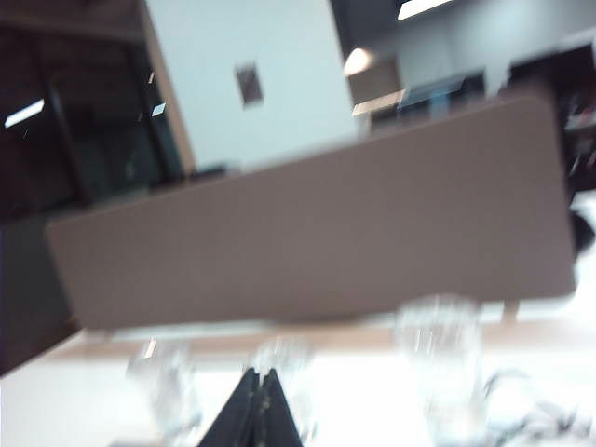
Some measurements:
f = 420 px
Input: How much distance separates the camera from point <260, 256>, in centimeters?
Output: Point <260, 256> sits about 86.9 centimeters away.
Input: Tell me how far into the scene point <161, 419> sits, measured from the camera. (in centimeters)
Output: Somewhere near 62.5 centimeters.
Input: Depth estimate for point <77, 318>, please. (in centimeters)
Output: Its depth is about 119.9 centimeters.
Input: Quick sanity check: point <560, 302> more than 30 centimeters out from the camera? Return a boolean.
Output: True
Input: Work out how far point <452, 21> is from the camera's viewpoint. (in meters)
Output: Roughly 4.380 meters from the viewpoint.
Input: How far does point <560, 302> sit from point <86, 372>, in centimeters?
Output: Around 98.3 centimeters.
